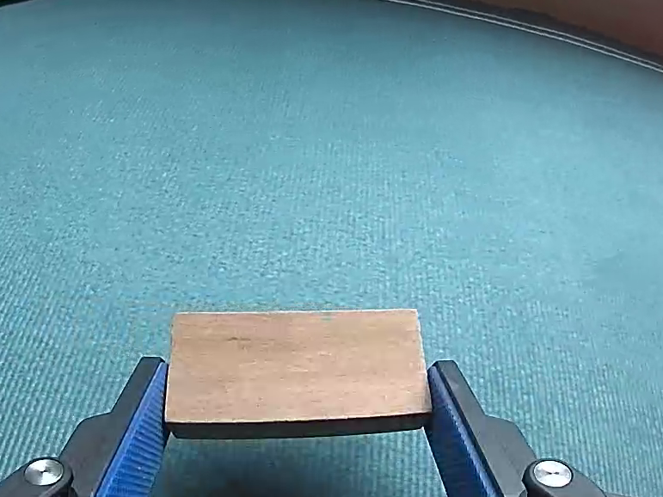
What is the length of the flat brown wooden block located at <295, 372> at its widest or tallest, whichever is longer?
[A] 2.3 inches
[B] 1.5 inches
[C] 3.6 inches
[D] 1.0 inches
A
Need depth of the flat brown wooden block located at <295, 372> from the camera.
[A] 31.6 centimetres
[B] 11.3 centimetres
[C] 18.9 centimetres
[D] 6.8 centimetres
B
